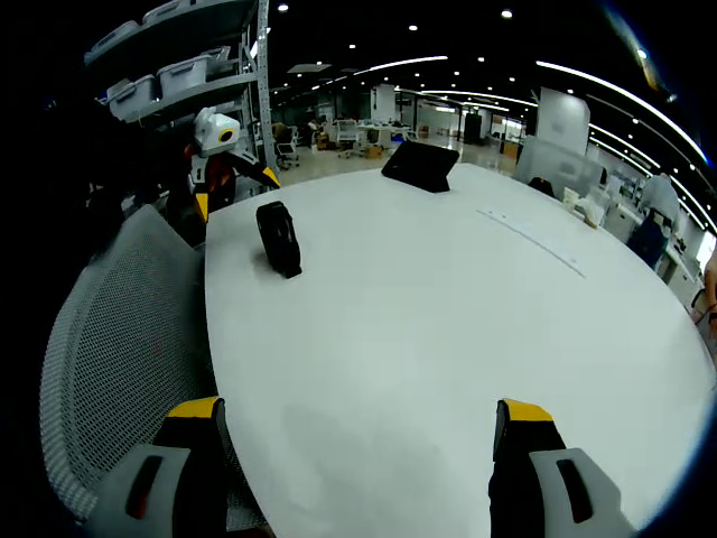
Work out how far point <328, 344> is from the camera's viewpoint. Approximately 23.4 cm.
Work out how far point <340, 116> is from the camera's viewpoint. Approximately 490.4 cm.
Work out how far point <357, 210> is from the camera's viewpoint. Approximately 46.8 cm.
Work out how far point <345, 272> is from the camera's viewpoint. Approximately 31.9 cm.
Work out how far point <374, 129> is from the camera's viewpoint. Approximately 381.2 cm.
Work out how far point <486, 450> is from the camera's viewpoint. Approximately 14.1 cm.
